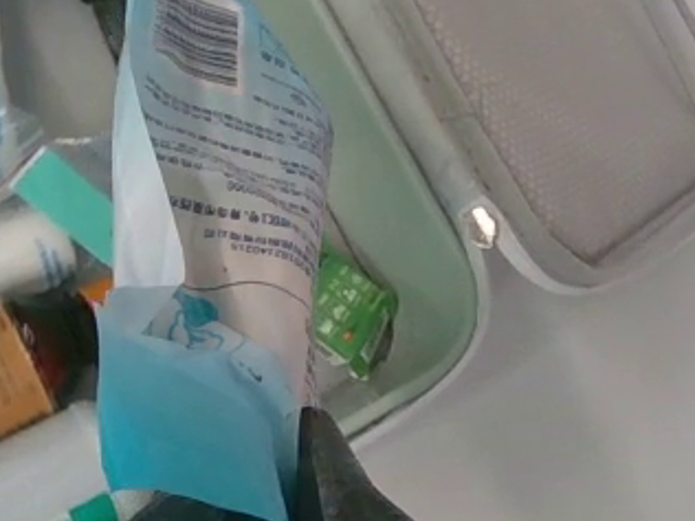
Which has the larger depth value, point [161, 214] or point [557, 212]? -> Point [557, 212].
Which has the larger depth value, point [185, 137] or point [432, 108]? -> Point [432, 108].
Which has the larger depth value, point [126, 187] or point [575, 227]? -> Point [575, 227].
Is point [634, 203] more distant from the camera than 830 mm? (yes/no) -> No.
